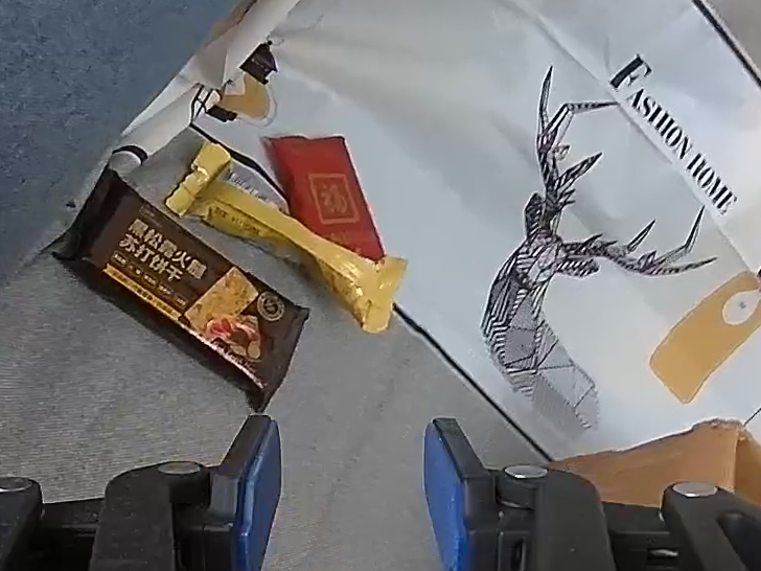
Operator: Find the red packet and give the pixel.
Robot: (x=325, y=193)
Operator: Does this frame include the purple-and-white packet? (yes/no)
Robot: no
